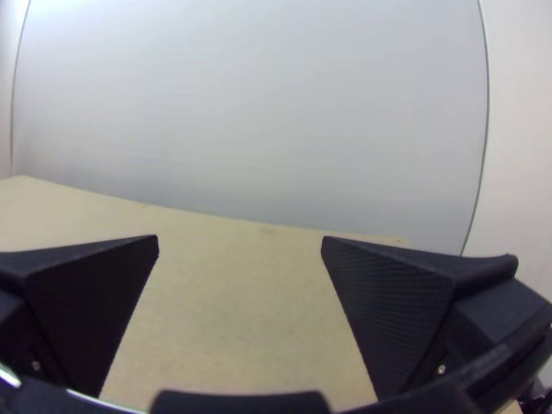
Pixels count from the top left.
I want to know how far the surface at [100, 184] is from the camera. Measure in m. approx. 0.723 metres
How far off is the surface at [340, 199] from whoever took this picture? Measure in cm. approx. 67.1 centimetres
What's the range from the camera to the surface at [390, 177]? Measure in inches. approx. 25.3 inches
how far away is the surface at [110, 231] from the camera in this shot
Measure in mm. approx. 411 millimetres
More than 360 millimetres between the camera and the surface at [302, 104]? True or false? true
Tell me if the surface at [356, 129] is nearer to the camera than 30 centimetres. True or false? false
